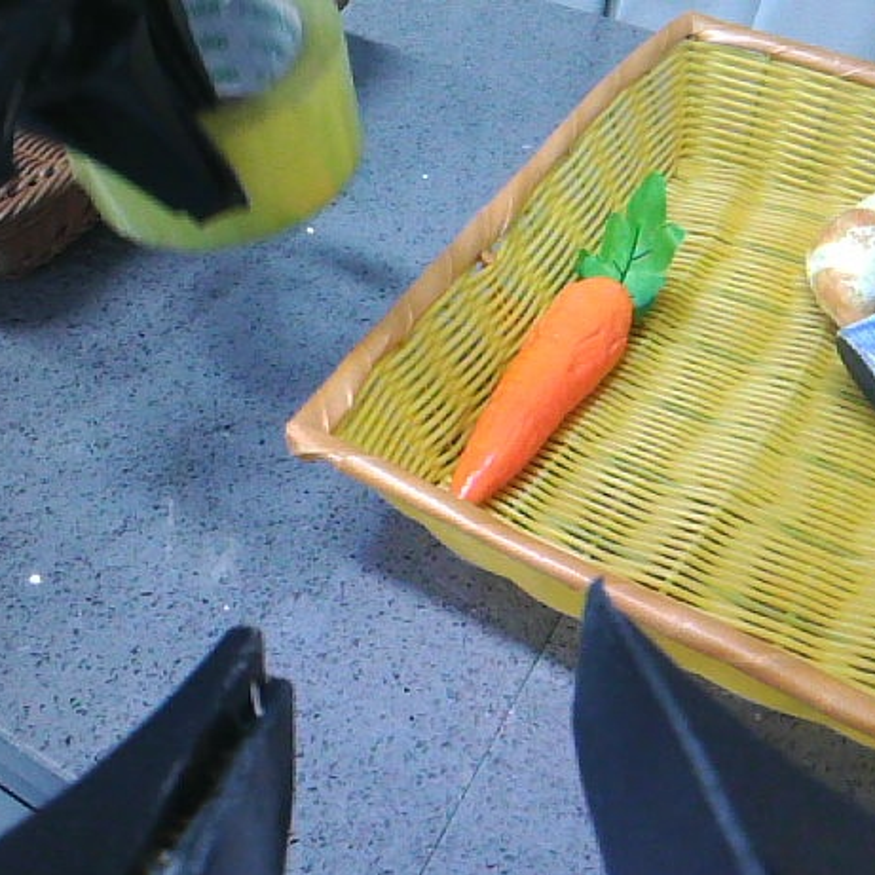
Prompt: Setting something down next to the tape but not between the orange toy carrot and the tape, which side of the tape should it go, left or right?
Response: left

Prompt: Suppose the picture is reflected across a vertical line. Would the tape then sit to the left or right of the orange toy carrot?
Response: right

Prompt: Reading the picture as a north-up map, is the tape further south than the orange toy carrot?
Response: no

